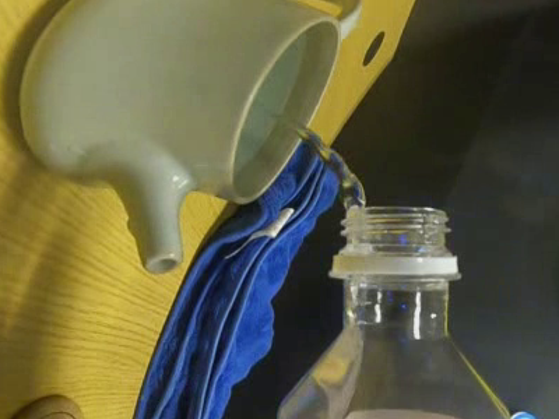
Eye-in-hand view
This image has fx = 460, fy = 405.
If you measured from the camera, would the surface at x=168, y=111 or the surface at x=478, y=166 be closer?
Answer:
The nearer to the camera, of the surface at x=168, y=111 and the surface at x=478, y=166, is the surface at x=168, y=111.
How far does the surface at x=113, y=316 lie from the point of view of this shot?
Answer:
In this image, the depth of the surface at x=113, y=316 is roughly 14.8 cm.
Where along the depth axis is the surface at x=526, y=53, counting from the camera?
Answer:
As far as I can tell, the surface at x=526, y=53 is 52.0 cm from the camera.
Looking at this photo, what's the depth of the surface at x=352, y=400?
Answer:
Seen from the camera, the surface at x=352, y=400 lies at a depth of 9.0 cm.
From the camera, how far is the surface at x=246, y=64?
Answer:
The photo places the surface at x=246, y=64 at a depth of 6.0 cm.
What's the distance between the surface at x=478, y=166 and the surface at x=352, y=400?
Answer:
Straight-line distance, the surface at x=478, y=166 to the surface at x=352, y=400: 52.1 cm.
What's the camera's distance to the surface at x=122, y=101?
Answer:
The camera is separated from the surface at x=122, y=101 by 6.1 cm.
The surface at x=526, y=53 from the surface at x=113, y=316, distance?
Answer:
The direct distance between the surface at x=526, y=53 and the surface at x=113, y=316 works out to 60.5 cm.
